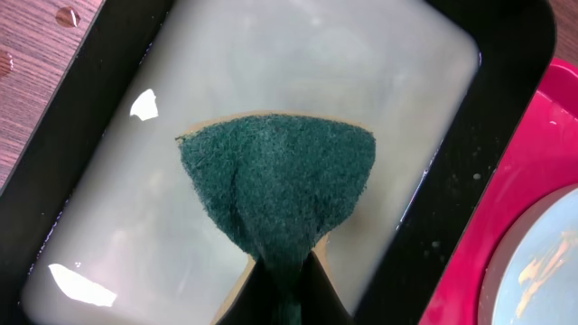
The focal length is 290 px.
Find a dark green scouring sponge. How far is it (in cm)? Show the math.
Position in the image: (277, 166)
Endpoints: (228, 237), (375, 148)
Size in the image = √((375 - 228)² + (237 - 148)²) = 172 px
True size ≈ 5.1 cm
Distance from the camera = focal length × true size / size in the image = 290 × 5.1 / 172 = 8.6 cm
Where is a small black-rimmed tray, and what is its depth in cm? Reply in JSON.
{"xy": [510, 28], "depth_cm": 15.8}
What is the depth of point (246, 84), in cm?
15.9
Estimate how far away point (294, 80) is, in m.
0.164
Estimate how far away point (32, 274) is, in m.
0.146
